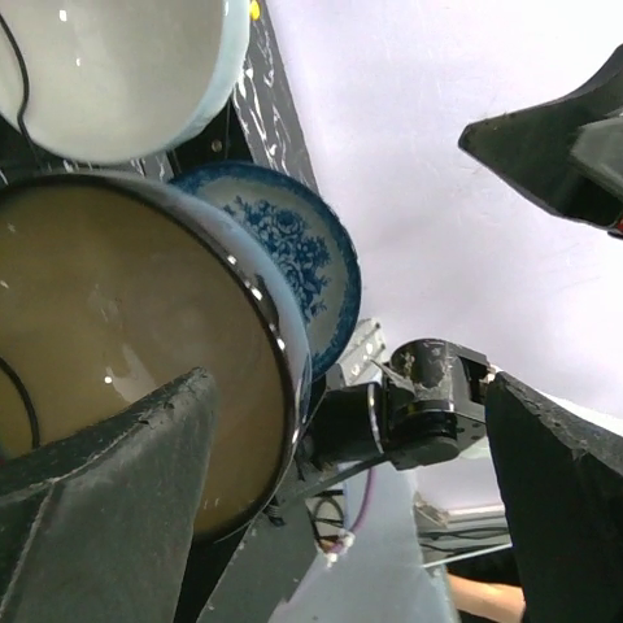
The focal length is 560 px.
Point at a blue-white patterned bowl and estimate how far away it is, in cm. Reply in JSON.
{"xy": [290, 219], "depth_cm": 30.0}
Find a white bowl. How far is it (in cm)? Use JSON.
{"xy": [133, 61], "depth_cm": 23.2}
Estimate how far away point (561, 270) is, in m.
0.671
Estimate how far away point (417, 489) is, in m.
0.767
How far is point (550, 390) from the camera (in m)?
0.704
